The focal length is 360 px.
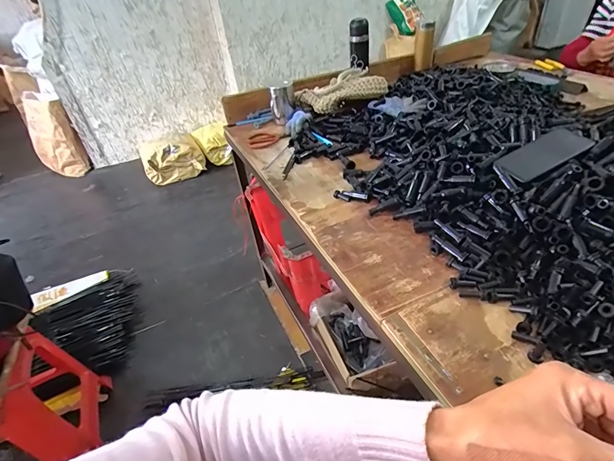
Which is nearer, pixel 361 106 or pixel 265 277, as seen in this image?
pixel 361 106

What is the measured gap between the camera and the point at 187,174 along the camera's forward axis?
7.754 feet

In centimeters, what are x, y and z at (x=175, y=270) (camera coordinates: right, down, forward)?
(-64.2, 19.5, 175.0)

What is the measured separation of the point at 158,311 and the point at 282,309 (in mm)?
580

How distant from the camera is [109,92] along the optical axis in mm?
2440

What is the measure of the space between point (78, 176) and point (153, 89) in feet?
2.624

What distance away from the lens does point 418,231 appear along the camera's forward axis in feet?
2.145

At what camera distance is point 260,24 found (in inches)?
92.95

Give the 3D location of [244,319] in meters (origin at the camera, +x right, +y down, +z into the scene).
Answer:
(-0.257, 0.369, 1.480)

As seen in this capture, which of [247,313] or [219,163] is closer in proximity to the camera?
[247,313]

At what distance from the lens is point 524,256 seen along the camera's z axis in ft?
1.822

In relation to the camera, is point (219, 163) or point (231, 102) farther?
point (219, 163)

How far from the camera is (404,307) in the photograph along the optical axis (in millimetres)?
536

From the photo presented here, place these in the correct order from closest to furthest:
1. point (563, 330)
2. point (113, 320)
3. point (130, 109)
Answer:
point (563, 330)
point (113, 320)
point (130, 109)

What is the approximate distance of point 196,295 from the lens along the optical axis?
5.413 ft

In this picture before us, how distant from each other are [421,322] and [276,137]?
2.329 ft

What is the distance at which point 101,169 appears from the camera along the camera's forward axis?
243.6 centimetres

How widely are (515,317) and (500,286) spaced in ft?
0.174

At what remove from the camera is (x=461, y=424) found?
22.3 centimetres

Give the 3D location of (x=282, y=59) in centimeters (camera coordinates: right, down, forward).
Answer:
(-17.0, -116.6, 244.2)

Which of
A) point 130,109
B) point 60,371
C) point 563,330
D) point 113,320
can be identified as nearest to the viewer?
point 563,330

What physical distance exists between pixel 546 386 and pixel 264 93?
3.545 ft

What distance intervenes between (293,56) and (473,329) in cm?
236.1
